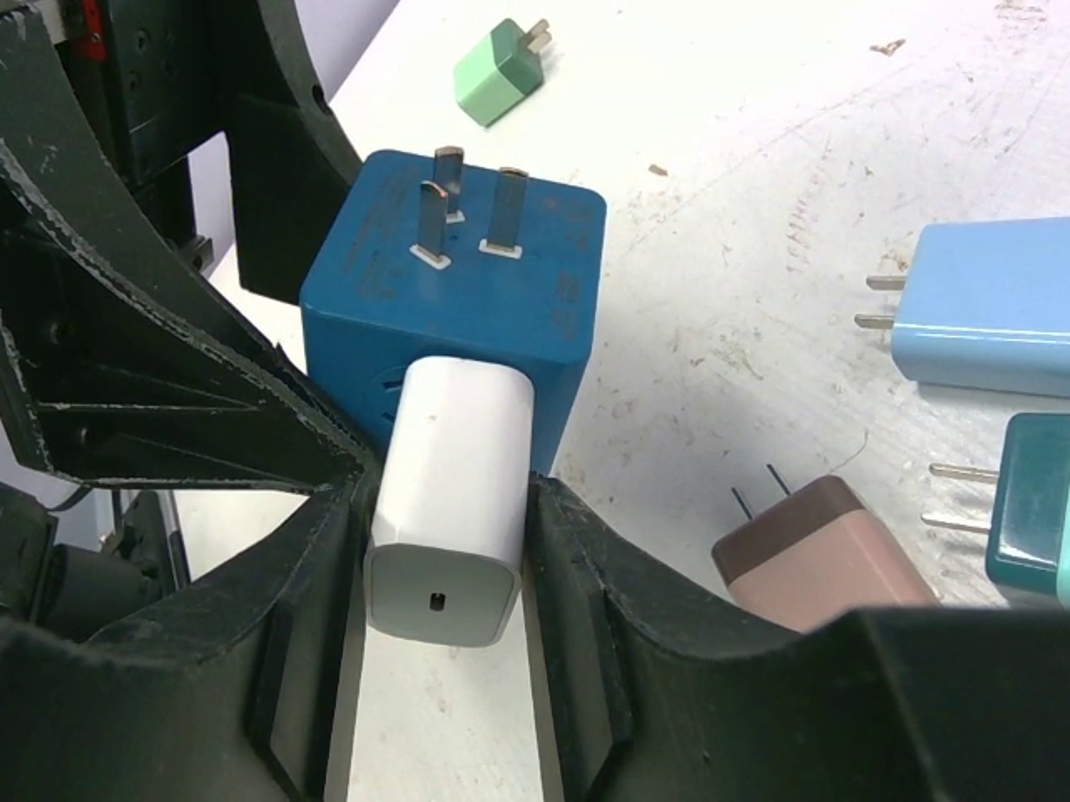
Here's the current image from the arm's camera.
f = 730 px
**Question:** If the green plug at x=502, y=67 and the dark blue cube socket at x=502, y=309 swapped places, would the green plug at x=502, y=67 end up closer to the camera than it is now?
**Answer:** yes

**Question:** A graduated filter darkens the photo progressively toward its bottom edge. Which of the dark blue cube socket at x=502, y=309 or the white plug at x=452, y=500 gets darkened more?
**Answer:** the white plug

